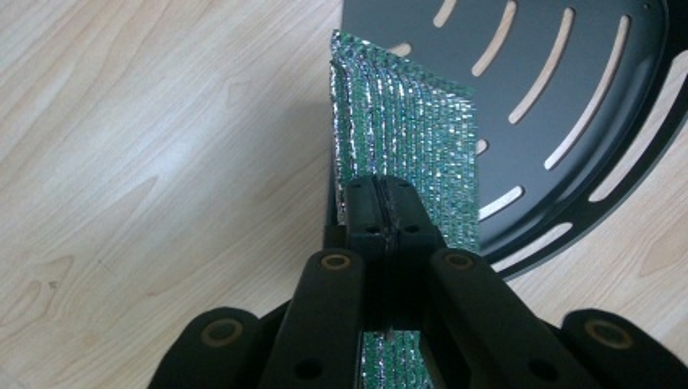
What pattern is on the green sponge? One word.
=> Stripes
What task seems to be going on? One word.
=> Wiping
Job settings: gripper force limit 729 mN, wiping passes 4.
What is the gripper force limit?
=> 729 mN
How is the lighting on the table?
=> The light is soft, with a pale glare on the wood surface.
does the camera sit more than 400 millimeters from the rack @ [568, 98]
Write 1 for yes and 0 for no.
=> 0
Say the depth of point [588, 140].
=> The depth of point [588, 140] is 239 millimeters.
